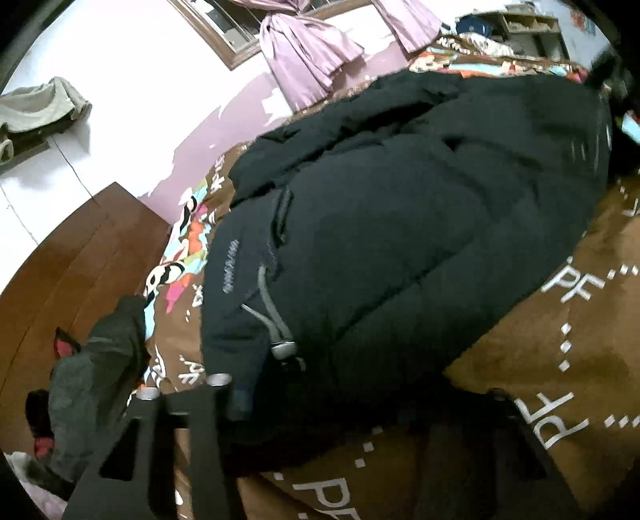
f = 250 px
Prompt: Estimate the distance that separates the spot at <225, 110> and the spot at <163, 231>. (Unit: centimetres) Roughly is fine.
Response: roughly 68 cm

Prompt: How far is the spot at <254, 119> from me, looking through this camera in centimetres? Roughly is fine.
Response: roughly 96 cm

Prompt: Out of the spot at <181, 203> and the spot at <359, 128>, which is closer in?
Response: the spot at <359, 128>

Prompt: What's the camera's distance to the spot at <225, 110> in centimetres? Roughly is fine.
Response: roughly 90 cm

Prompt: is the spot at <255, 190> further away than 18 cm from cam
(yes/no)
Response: yes

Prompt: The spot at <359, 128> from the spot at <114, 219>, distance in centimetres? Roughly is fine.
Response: roughly 105 cm

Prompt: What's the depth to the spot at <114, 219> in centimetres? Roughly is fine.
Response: roughly 75 cm

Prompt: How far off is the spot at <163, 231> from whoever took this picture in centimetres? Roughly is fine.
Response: roughly 106 cm

